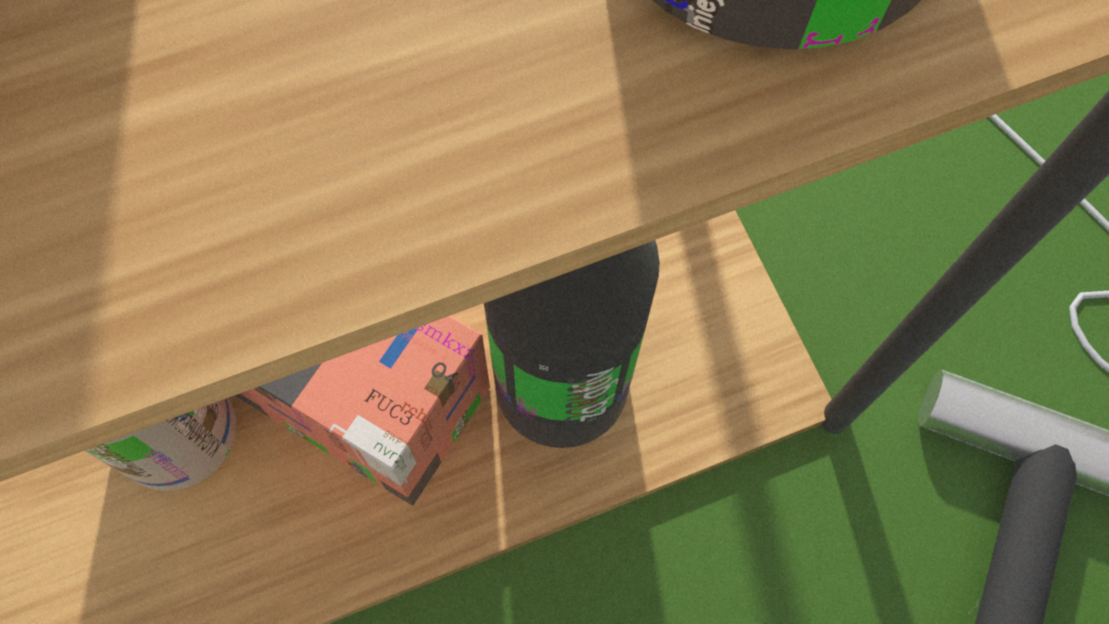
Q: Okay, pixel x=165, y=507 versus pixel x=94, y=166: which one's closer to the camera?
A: Pixel x=94, y=166.
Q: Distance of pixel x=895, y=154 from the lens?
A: About 54.8 centimeters.
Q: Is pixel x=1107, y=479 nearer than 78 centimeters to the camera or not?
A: Yes.
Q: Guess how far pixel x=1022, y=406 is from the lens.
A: About 47.7 centimeters.
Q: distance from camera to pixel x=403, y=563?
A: About 46.6 centimeters.
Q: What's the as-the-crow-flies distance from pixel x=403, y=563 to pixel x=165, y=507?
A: About 10.6 centimeters.
